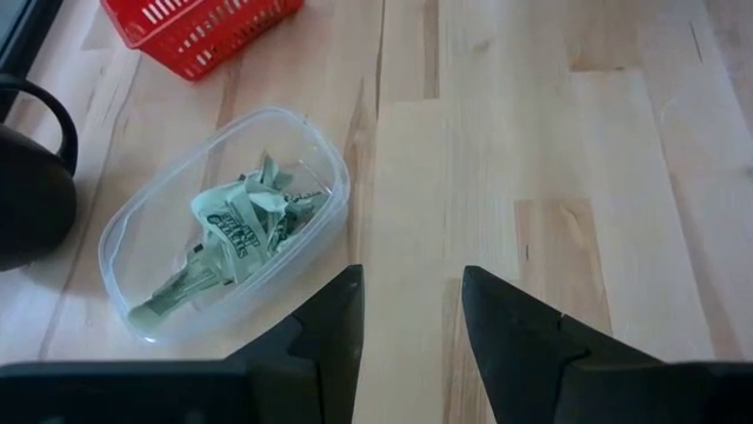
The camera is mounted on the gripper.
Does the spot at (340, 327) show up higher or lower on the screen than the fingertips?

The spot at (340, 327) is lower in the picture.

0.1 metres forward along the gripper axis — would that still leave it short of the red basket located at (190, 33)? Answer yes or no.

yes

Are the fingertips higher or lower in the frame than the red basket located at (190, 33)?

The fingertips are lower in the frame.

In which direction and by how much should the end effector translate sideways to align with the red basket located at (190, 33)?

For the fingers to line up with the red basket located at (190, 33), the hand should shift 15.5 centimetres left.

